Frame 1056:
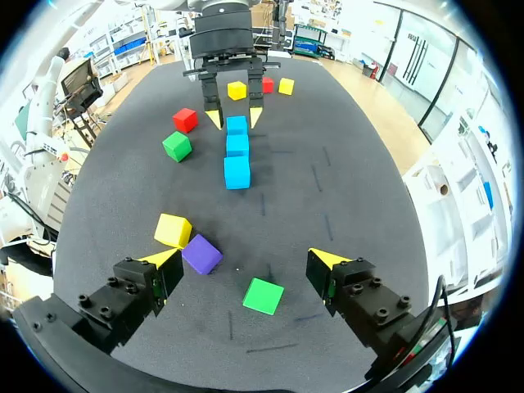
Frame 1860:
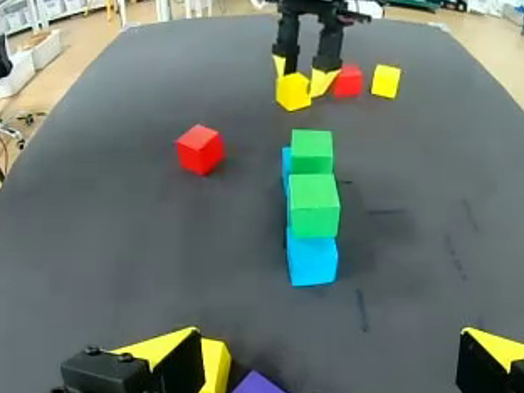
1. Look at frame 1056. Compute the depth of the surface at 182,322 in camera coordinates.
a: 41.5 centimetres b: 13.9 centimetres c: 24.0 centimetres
b
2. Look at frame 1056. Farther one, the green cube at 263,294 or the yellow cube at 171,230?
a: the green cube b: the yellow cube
b
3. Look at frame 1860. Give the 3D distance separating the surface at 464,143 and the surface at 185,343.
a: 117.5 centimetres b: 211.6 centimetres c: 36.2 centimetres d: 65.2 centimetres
c
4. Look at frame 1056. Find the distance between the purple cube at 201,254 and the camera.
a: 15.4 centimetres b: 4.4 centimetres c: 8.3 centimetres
a
